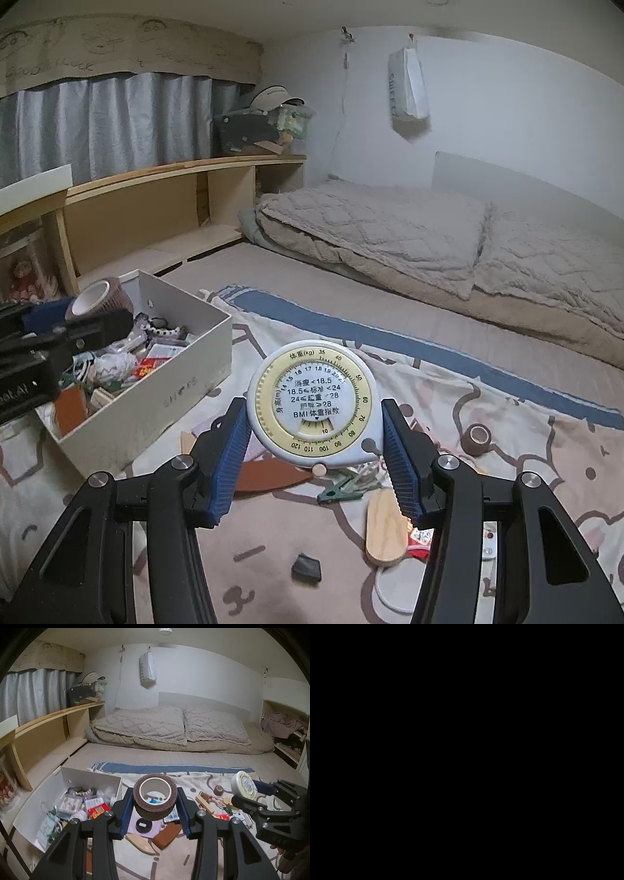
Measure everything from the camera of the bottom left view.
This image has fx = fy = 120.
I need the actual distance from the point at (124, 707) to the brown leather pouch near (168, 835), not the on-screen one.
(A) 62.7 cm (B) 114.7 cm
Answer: (B) 114.7 cm
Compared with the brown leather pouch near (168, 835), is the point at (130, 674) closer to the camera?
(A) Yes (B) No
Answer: (B) No
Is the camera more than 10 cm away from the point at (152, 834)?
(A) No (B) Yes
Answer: (B) Yes
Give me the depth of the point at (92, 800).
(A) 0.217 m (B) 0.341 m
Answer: (B) 0.341 m
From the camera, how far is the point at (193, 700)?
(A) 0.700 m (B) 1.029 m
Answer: (B) 1.029 m
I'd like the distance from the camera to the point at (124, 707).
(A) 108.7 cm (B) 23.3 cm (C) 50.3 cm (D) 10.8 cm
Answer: (A) 108.7 cm
